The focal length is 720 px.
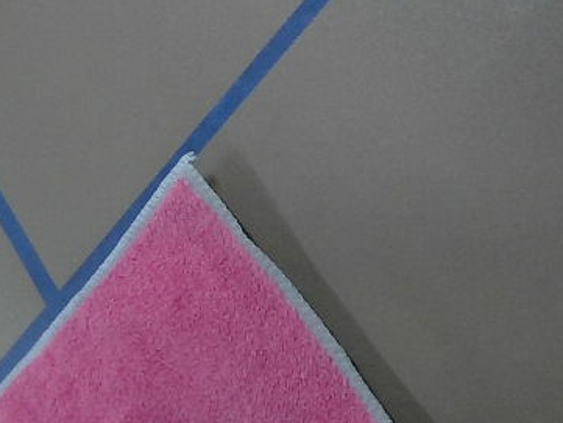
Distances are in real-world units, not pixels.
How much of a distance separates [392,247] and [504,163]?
5.2 cm

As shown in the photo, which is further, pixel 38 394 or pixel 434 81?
pixel 38 394

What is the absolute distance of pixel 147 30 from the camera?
1.148 feet

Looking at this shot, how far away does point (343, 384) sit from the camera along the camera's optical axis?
27.0 cm

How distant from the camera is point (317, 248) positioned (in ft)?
0.941

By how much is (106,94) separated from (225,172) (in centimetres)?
8.6

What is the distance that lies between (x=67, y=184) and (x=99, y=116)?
0.038 metres

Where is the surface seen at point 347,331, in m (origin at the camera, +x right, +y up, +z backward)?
(0.025, -0.045, -0.275)

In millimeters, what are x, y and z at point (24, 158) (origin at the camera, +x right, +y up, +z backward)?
(-134, 28, -383)

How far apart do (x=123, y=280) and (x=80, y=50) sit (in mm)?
125

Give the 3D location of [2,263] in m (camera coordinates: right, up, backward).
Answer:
(-0.143, -0.026, -0.381)

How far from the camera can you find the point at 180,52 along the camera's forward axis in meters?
0.337

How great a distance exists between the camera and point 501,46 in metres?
0.257

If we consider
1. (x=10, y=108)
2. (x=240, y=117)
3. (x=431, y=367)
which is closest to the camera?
(x=431, y=367)

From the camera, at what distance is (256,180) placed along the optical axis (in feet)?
1.005

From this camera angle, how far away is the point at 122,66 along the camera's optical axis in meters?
0.355

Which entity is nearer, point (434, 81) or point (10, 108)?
point (434, 81)

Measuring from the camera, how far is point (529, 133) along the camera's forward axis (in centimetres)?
24.9

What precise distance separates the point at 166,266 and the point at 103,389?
62 mm

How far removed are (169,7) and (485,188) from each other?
18.0cm

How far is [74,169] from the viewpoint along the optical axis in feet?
1.191

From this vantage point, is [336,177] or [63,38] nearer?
[336,177]

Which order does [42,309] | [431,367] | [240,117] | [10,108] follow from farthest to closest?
1. [10,108]
2. [42,309]
3. [240,117]
4. [431,367]
